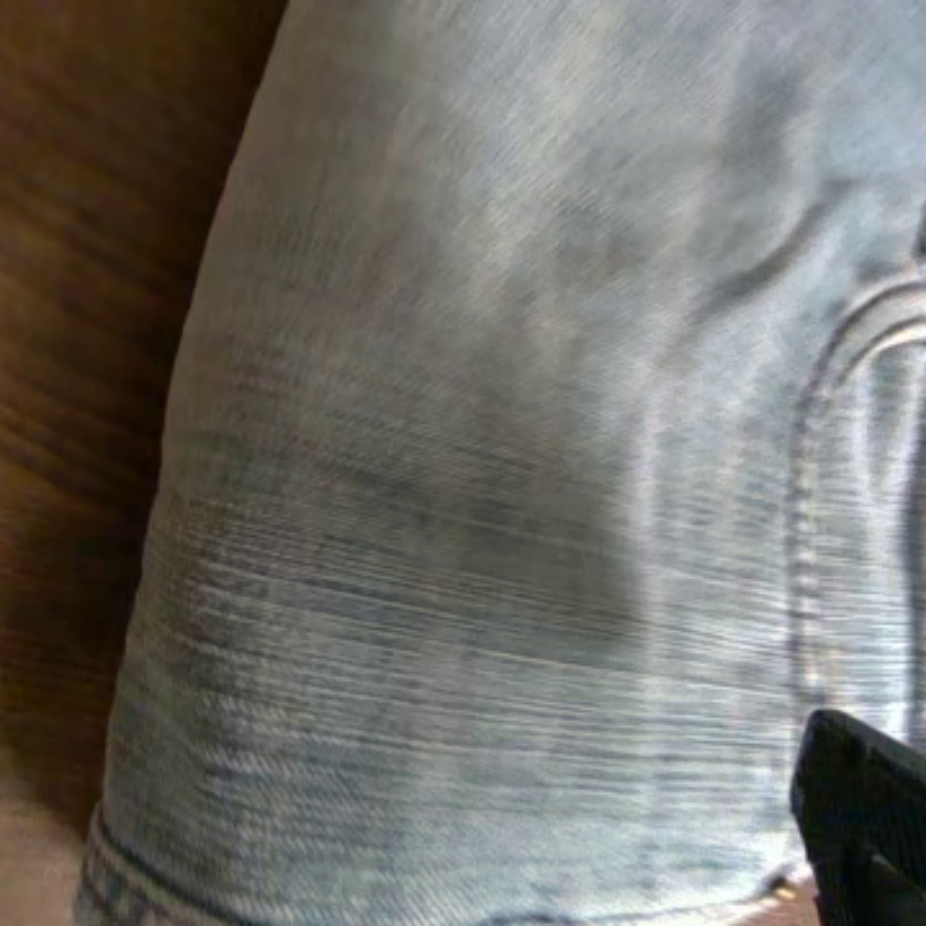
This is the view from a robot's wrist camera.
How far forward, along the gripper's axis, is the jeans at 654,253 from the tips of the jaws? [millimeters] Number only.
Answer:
45
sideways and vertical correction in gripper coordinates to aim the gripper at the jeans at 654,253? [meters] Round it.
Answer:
right by 0.04, up by 0.05
